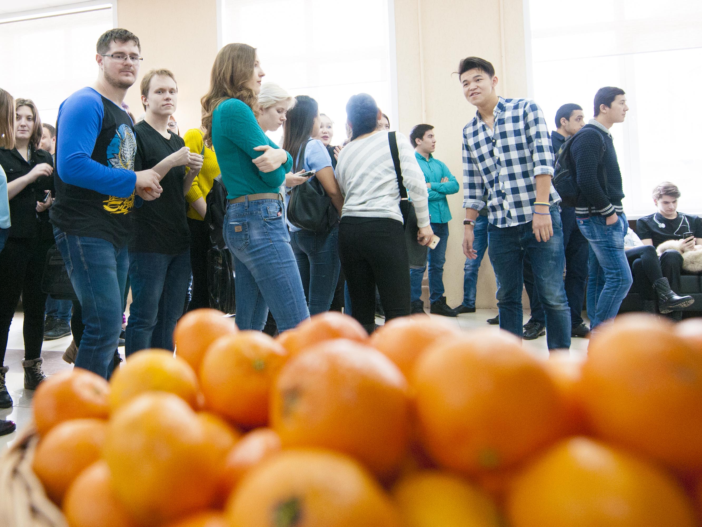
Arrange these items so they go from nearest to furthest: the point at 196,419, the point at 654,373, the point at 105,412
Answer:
the point at 654,373 < the point at 196,419 < the point at 105,412

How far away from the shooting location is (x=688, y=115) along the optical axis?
5.25 meters

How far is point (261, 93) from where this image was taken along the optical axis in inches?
78.0

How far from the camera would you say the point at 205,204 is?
2301mm

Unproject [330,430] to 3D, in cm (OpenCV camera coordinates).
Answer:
(-1, 12, 35)

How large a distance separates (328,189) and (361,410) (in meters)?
1.76

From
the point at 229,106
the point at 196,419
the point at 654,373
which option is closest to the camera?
the point at 654,373

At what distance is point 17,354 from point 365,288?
274cm

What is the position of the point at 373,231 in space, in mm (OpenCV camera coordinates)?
(82, -117, 1845)

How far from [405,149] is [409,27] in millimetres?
3757

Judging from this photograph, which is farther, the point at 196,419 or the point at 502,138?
the point at 502,138

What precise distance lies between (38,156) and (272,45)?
3.83 meters

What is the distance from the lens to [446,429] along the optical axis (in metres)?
0.36

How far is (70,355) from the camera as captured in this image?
8.45 feet

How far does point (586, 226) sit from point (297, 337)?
8.10ft

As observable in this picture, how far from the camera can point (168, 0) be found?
5544mm

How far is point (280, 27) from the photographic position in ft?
18.2

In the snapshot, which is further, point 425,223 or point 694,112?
point 694,112

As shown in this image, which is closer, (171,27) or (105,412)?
(105,412)

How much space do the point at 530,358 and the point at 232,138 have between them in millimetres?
1400

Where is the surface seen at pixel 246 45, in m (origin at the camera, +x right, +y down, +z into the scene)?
(-0.37, -0.76, 1.75)

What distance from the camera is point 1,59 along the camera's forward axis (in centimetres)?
603

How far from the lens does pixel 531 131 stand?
211 centimetres
